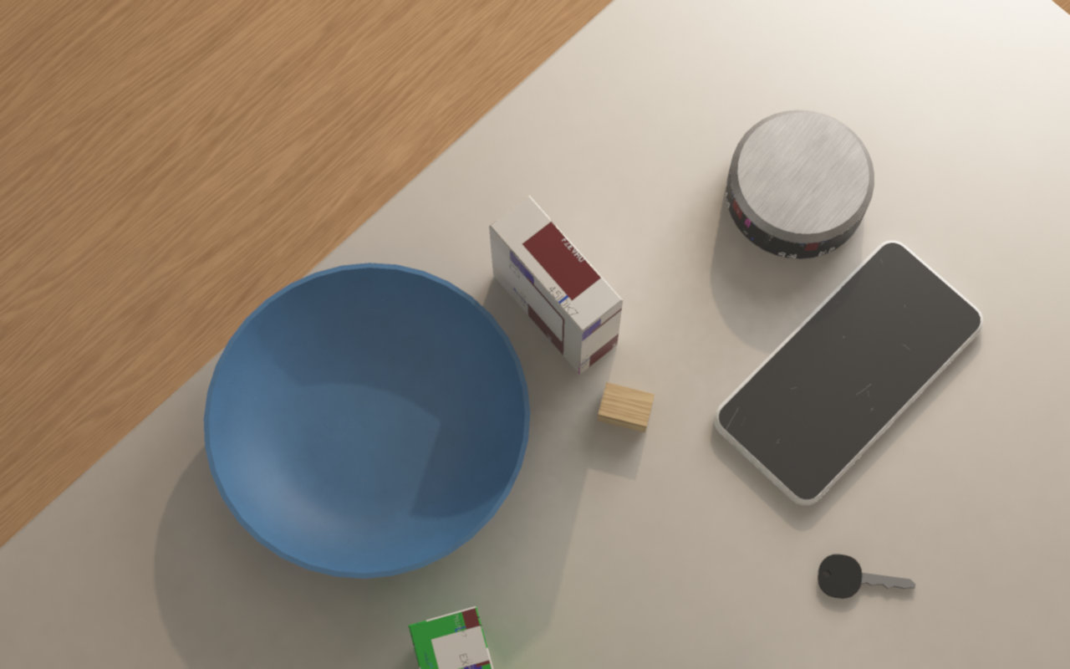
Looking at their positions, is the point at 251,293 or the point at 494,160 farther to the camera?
the point at 251,293

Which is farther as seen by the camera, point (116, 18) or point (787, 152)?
point (116, 18)

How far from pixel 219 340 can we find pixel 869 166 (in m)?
0.886

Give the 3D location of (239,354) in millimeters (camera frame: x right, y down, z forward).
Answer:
(-169, 12, 981)

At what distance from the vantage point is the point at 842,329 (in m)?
1.006

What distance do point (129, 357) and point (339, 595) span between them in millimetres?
817

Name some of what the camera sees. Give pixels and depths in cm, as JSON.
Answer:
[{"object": "block", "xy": [625, 407], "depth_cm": 98.6}, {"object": "phone", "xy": [848, 372], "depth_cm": 99.8}]

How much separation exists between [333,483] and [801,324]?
0.288 meters

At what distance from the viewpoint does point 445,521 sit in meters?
0.964

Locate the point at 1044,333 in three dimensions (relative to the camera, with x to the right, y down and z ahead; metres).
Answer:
(0.300, -0.001, 1.013)

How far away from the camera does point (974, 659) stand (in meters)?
0.955

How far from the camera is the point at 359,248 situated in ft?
3.388

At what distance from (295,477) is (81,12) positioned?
1018mm

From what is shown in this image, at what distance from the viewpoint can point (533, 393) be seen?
100.4 cm

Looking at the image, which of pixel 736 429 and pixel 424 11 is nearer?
pixel 736 429

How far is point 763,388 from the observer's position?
0.995 m

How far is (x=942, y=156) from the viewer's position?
3.441 ft

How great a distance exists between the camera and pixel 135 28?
6.015 ft
